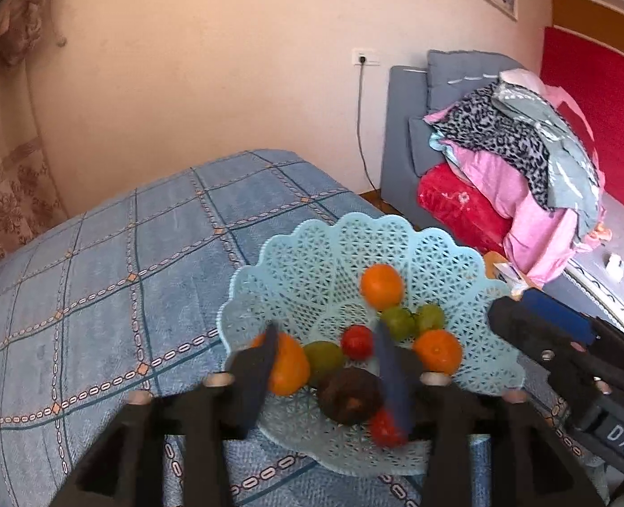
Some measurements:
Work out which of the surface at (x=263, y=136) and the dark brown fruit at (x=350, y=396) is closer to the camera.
The dark brown fruit at (x=350, y=396) is the nearer one.
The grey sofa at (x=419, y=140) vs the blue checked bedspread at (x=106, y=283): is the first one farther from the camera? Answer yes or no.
yes
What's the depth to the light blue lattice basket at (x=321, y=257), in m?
The camera is 0.253 m from the light blue lattice basket at (x=321, y=257).
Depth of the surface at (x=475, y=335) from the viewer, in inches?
Somewhere near 7.4 in.
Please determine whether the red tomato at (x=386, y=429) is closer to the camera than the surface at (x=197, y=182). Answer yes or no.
yes
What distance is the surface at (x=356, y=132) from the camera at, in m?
Roughly 1.388 m from the viewpoint.
